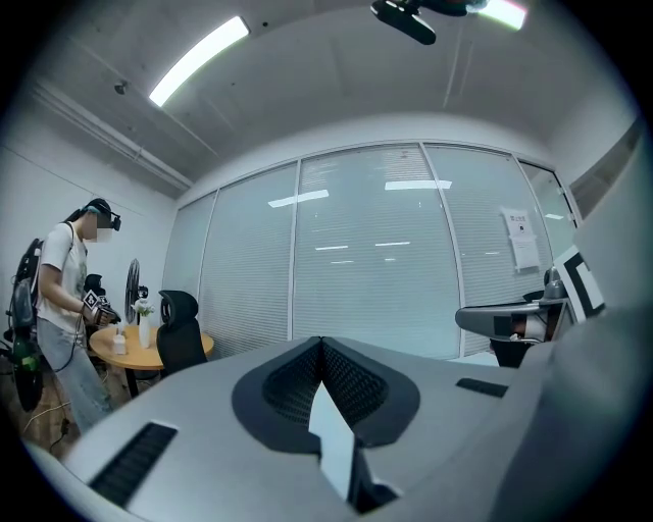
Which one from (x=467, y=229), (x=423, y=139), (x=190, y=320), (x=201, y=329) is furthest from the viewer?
(x=201, y=329)

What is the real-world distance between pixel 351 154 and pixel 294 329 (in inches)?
59.42

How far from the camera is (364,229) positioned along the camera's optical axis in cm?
102.5

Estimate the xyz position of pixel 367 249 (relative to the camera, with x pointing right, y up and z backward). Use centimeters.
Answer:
(27.8, 7.7, -99.1)

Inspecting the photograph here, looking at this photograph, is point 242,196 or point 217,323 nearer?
point 217,323

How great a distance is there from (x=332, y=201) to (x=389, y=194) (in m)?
0.432

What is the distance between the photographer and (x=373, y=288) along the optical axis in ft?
3.044

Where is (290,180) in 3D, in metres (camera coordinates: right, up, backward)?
(-0.323, 0.738, -1.308)

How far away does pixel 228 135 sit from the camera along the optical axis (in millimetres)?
1851

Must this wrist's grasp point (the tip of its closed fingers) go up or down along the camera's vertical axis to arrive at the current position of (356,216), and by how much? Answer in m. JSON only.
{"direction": "up", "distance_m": 0.369}

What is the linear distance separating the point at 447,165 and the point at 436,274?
0.944 meters

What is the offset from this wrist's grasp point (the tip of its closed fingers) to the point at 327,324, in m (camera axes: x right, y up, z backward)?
(0.002, -0.359, -0.840)

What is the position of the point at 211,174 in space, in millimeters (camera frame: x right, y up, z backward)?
(-1650, 1254, -1770)

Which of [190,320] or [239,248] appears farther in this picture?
[239,248]

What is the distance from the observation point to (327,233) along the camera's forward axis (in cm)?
109.0

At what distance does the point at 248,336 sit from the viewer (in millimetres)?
1076

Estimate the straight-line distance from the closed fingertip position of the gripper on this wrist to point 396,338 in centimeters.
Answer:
92.5

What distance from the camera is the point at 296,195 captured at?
1241mm

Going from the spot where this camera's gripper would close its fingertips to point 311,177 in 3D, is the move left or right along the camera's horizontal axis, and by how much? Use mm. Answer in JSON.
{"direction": "left", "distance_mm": 128}

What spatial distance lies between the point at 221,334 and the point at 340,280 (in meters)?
1.167

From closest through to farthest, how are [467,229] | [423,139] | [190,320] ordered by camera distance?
[190,320] < [467,229] < [423,139]

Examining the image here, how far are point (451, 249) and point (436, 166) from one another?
2.349ft

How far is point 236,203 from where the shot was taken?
145.4 cm

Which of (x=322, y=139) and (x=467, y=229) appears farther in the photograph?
(x=322, y=139)

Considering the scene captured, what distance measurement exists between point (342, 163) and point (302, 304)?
1.198 m

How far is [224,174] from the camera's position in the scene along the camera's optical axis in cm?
165.1

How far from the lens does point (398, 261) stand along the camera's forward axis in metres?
0.923
